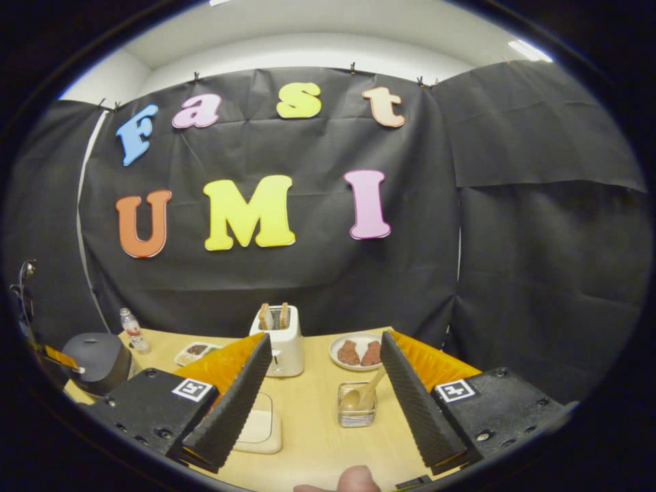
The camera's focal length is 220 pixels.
- the chopstick holder at (357,404) z-depth (centimetres): 31
- the point at (308,273) camera depth (centimetres): 85
- camera range to the point at (257,206) (centimetres): 82
- viewer distance to the point at (151,282) (centimetres): 71
